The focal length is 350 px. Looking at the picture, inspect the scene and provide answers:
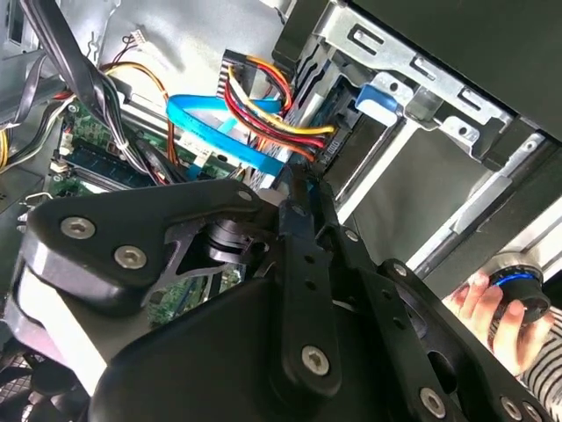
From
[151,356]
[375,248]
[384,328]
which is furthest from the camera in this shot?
[375,248]

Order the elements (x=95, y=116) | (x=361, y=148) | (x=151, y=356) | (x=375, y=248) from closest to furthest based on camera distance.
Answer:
(x=151, y=356) → (x=361, y=148) → (x=95, y=116) → (x=375, y=248)

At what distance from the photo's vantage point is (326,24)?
11.4cm

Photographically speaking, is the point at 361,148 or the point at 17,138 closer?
the point at 361,148

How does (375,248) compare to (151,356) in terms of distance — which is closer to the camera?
(151,356)

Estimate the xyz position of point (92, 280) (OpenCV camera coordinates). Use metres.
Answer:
(-0.034, 0.013, 0.064)

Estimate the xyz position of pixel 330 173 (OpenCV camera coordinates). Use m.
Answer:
(0.024, -0.017, 0.162)

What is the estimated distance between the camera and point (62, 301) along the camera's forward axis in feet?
0.212

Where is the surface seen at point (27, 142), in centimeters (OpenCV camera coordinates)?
(-22.0, -5.8, 30.2)

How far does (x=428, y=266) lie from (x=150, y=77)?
0.779 feet

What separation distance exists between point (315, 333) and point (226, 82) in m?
0.124

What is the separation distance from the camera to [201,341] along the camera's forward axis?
64 millimetres

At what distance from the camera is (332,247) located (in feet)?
0.396

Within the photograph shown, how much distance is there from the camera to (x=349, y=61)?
0.465 ft

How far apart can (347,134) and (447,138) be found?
0.100 metres

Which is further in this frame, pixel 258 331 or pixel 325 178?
pixel 325 178

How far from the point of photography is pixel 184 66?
0.280 m

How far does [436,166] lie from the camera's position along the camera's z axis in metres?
0.212

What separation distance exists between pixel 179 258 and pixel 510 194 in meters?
0.133

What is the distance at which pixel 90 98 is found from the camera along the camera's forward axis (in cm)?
20.1

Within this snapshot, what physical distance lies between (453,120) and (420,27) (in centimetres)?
4.6

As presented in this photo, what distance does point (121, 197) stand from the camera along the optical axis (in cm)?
8.4

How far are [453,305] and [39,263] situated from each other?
1.433ft
